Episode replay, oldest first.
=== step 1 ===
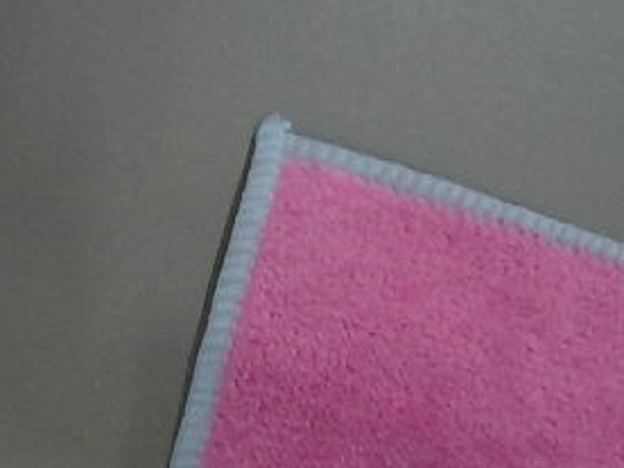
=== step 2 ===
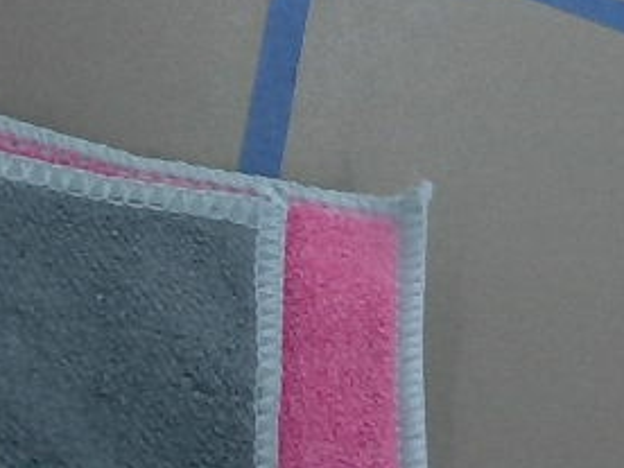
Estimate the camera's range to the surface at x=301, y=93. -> 10in
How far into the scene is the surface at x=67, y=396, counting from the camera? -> 8in
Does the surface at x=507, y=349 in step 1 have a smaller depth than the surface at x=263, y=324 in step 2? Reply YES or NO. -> NO
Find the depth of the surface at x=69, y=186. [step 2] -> 8in
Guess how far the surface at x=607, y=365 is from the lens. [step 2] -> 10in
